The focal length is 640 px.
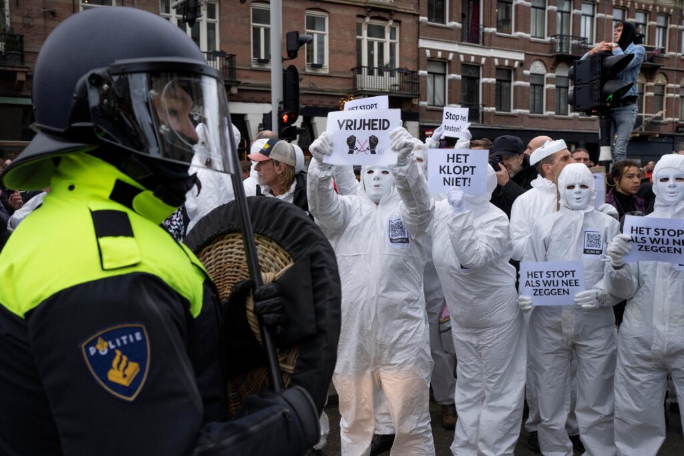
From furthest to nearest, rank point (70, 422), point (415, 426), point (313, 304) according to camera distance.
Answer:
point (415, 426), point (313, 304), point (70, 422)

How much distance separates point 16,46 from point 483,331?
1717 centimetres

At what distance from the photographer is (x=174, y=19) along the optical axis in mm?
20328

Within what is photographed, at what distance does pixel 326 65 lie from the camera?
22844mm

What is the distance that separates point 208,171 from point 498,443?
2.58 metres

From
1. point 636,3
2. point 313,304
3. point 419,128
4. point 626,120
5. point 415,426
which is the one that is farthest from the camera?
point 636,3

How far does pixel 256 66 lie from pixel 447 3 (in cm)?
895

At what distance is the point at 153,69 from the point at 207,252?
69 centimetres

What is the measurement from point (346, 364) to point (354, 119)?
1.55 m

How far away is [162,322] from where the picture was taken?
115 cm

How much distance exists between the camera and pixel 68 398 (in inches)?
43.5

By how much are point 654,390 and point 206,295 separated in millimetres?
3625

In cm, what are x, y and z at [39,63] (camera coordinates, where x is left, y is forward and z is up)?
(64, 136, 35)

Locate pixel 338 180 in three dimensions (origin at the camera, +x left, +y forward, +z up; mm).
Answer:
(22, 4746, 351)

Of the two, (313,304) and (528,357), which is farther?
(528,357)

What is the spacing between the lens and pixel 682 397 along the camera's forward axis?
397 centimetres

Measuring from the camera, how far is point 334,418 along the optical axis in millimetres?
5348

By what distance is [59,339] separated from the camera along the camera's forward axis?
1.10 metres

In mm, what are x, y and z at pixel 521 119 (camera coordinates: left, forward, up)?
(-7613, 27219, 4622)

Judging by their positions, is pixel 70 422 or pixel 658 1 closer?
pixel 70 422

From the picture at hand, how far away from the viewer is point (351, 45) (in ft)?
76.0

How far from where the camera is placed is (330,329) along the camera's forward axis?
1.53m

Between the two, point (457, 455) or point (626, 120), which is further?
point (626, 120)
